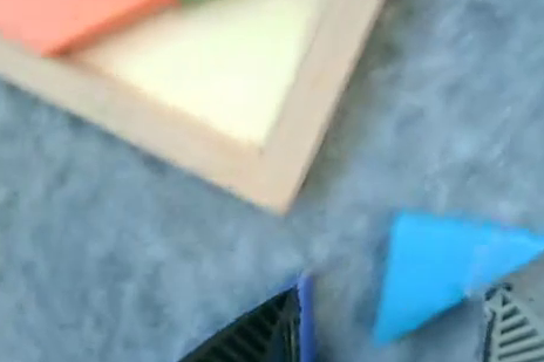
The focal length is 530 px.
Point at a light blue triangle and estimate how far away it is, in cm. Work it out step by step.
Position in the image: (447, 267)
Edge pixels: (420, 213), (468, 296)
Size in pixels = √((468 - 420)² + (296 - 213)²) = 96 px
True size ≈ 2.2 cm
Distance from the camera = focal length · true size / size in pixels = 530 · 2.2 / 96 = 12.1 cm
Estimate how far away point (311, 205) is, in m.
0.131
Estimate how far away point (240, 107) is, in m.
0.123
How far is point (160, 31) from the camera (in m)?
0.121
